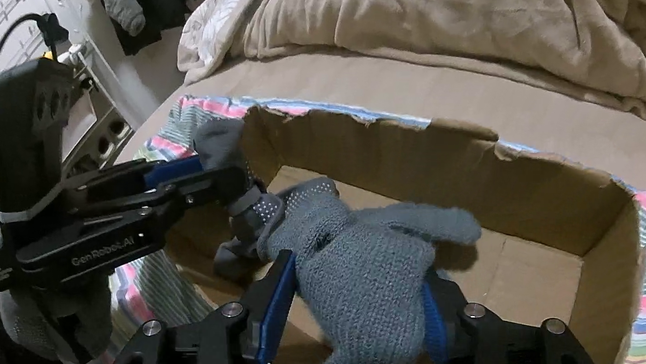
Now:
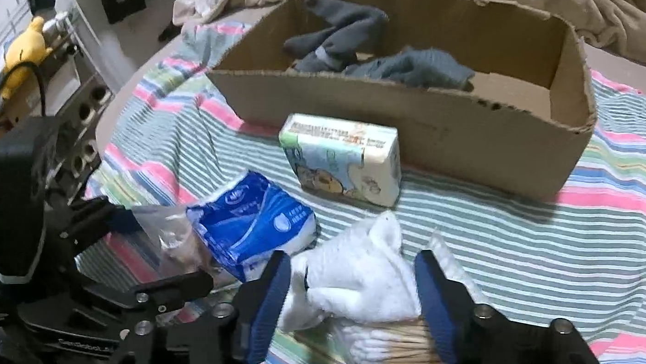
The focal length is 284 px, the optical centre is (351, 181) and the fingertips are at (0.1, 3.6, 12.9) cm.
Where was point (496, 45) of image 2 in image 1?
[521, 208]
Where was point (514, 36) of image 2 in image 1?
[549, 201]
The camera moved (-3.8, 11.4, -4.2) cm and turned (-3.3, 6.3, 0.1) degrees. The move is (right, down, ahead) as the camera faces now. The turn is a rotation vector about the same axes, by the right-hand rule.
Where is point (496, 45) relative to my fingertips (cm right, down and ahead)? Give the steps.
Match in image 1: (521, 208)
Lens distortion: too large to triangulate
Depth ≈ 18.5 cm
Right of the camera ≈ 11.5 cm
Down from the camera ≈ -10.7 cm
From the fingertips = (right, down, depth) - fingertips = (11.5, -10.7, 18.5) - (0.1, 3.6, 12.9) = (11.4, -14.3, 5.6) cm
Would the fingertips close on that exact spot? no
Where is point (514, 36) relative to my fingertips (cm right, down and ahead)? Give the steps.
Match in image 1: (549, 201)
Lens distortion: too large to triangulate
Depth ≈ 17.1 cm
Right of the camera ≈ 12.5 cm
Down from the camera ≈ -11.1 cm
From the fingertips = (right, down, depth) - fingertips = (12.5, -11.1, 17.1) - (0.1, 3.6, 12.9) = (12.4, -14.7, 4.2) cm
Would the fingertips close on that exact spot? no
